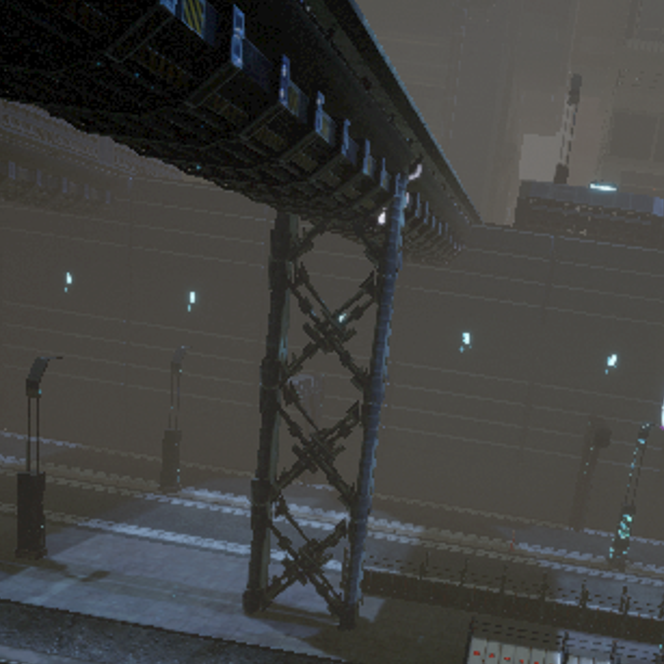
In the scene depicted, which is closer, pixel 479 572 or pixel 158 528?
pixel 479 572

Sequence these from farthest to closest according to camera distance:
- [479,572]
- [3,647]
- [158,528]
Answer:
[158,528] > [479,572] > [3,647]

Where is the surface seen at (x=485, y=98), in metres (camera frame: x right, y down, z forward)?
(9.46, -13.49, 43.42)

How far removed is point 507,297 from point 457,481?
8.21 meters

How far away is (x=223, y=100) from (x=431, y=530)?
20.5 meters

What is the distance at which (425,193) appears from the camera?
63.3 ft

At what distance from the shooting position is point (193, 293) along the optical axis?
3268 cm

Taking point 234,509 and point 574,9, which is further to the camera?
point 574,9

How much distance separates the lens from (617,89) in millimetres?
41248

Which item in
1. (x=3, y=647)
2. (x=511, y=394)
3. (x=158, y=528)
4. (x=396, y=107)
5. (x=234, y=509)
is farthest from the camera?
(x=511, y=394)

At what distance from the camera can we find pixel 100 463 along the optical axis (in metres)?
31.4

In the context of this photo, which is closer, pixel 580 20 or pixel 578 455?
pixel 578 455

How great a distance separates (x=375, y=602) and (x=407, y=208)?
10771 millimetres

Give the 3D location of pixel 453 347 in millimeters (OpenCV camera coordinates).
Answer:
(5241, 733, 29480)

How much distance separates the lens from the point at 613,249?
27316 mm

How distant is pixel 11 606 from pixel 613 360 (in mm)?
22303

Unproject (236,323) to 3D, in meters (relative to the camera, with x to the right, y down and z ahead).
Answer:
(-3.86, -0.08, 32.27)

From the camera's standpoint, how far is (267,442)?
58.1 feet

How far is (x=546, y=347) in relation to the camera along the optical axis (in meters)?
28.3

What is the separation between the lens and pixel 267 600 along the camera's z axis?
1787 cm

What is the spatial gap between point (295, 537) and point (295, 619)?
247 inches

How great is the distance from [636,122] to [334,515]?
98.9ft

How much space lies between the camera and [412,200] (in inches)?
711
